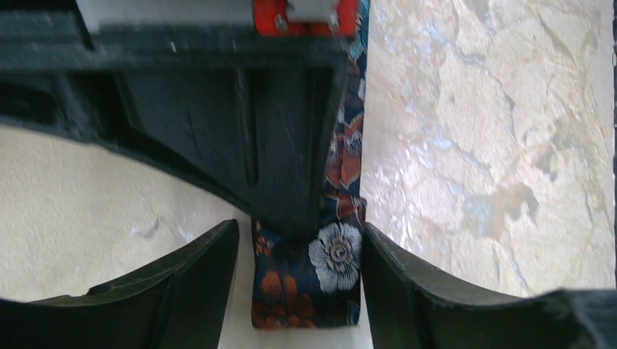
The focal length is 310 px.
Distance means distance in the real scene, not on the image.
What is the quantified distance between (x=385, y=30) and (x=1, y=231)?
0.22 m

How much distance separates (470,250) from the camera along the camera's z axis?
0.563ft

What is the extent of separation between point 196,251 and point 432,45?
6.67 inches

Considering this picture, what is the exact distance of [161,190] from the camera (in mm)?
153

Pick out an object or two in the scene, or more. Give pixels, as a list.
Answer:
- flat navy floral tie (337, 254)

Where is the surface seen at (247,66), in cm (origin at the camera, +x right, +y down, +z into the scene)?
(-1.4, -2.3, 6.6)

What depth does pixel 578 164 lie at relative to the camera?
0.19 metres

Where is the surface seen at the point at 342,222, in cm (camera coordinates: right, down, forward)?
(1.3, 2.1, 14.2)

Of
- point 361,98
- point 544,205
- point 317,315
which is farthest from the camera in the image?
point 544,205

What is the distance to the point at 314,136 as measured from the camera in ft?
0.30

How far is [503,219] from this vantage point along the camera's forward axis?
0.18m

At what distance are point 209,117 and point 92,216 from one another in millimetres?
104

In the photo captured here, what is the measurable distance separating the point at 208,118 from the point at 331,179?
74 millimetres

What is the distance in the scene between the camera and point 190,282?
9.1 centimetres

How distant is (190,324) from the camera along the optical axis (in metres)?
0.09

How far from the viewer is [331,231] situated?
141 millimetres

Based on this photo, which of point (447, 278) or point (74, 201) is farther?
point (74, 201)
